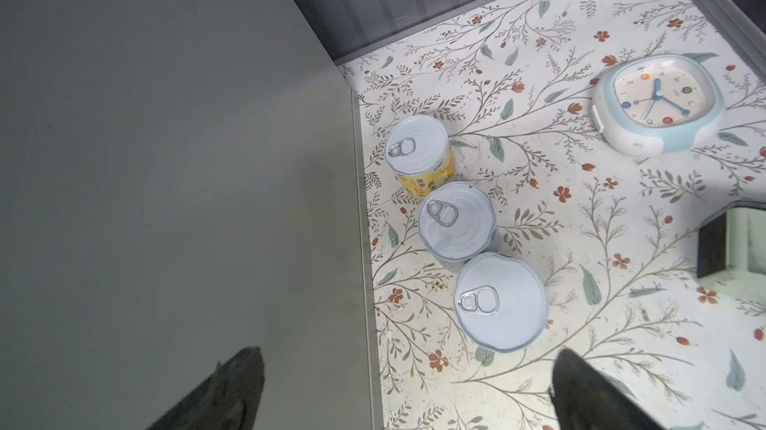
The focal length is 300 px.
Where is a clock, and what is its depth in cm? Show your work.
Location: (658, 103)
Edge pixels: (647, 57), (666, 152)
Apparent size = √((666 - 647)² + (152 - 57)²) = 97 px
Real size ≈ 10.1 cm
Depth = focal length × real size / apparent size = 300 × 10.1 / 97 = 31.2 cm
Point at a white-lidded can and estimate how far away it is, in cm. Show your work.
Location: (459, 233)
Edge pixels: (424, 243), (492, 203)
Apparent size = √((492 - 424)² + (243 - 203)²) = 79 px
Real size ≈ 7.4 cm
Depth = focal length × real size / apparent size = 300 × 7.4 / 79 = 28.1 cm
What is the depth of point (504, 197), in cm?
33.8
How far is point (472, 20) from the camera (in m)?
0.465
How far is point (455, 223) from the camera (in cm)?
28.2
